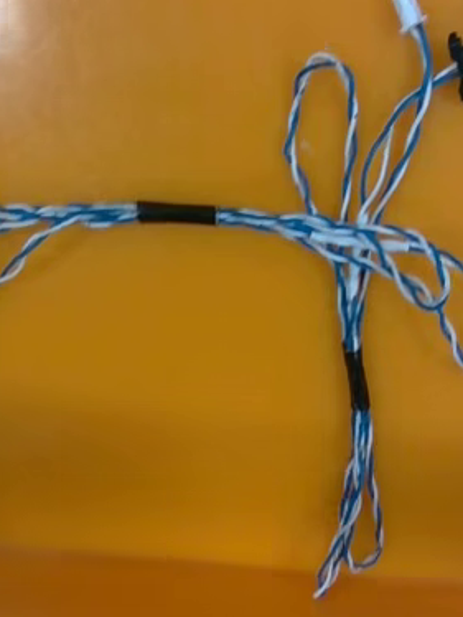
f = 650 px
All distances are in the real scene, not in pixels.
**Question:** Please estimate how far pixel (455, 269) lies from pixel (407, 160). Round it.
**Answer:** Around 3 centimetres, point to point.

**Question:** What depth would a depth sensor at the camera report for pixel (407, 160)? Round it.
**Answer:** Maybe 16 centimetres.

**Question:** Looking at this photo, what's the depth of pixel (14, 12)? Round it.
**Answer:** I'd estimate 16 centimetres.

